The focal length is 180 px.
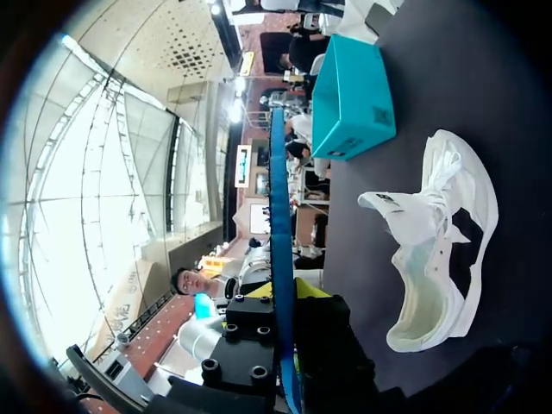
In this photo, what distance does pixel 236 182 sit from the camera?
6.651 meters

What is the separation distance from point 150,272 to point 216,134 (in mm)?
4951

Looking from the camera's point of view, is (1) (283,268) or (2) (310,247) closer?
(1) (283,268)

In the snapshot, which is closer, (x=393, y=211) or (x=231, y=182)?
(x=393, y=211)

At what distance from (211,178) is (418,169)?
6674mm

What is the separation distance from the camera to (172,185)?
5.027 metres

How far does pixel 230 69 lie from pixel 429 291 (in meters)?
6.933

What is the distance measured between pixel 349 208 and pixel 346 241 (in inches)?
5.08

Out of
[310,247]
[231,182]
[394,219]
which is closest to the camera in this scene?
[394,219]

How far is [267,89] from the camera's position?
205.58 inches

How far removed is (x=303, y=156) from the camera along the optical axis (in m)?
2.787

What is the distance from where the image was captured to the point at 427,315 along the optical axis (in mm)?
146

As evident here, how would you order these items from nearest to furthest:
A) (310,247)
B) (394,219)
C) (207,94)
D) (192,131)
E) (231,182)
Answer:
1. (394,219)
2. (310,247)
3. (207,94)
4. (192,131)
5. (231,182)

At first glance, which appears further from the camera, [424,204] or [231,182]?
[231,182]

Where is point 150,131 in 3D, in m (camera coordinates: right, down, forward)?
(-4.102, -2.401, 3.842)

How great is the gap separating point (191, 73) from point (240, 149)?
135.22 inches

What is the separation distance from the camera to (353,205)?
60.6 cm

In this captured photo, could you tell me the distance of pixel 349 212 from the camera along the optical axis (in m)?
0.636

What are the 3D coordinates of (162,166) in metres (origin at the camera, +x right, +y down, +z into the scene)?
(-3.976, -1.433, 4.610)

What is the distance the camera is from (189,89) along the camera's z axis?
426.8 cm

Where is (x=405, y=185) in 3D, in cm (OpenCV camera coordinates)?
(24.1, -5.6, 31.5)

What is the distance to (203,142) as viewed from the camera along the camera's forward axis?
5.610 meters

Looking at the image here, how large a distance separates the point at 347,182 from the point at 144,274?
5461mm
